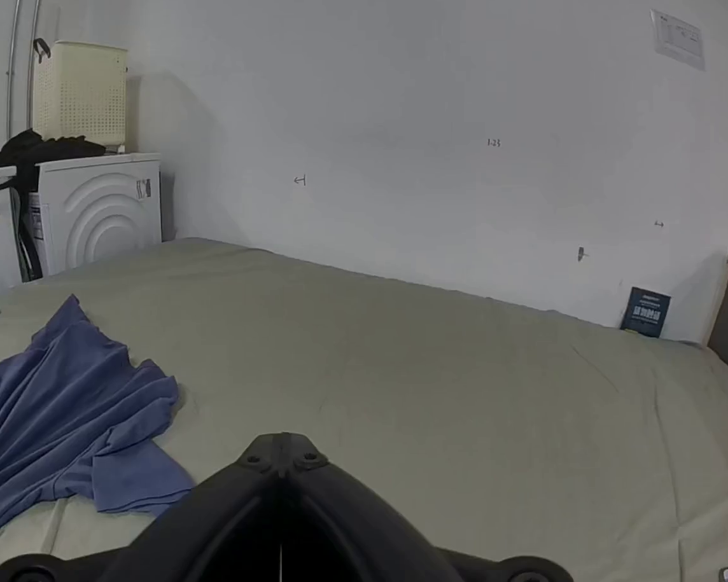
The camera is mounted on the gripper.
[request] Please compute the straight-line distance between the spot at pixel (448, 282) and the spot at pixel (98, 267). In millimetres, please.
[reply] Best guess: 1123 mm.
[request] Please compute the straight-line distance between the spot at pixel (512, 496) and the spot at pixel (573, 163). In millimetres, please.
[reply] Best guess: 993 mm.
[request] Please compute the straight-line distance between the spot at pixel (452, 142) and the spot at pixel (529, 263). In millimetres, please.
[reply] Best guess: 452 mm.
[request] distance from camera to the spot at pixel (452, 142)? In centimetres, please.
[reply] Roughly 107.9 cm from the viewpoint.
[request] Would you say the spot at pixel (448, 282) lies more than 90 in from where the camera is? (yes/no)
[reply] No
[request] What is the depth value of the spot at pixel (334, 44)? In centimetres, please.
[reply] It's about 106.8 cm away.
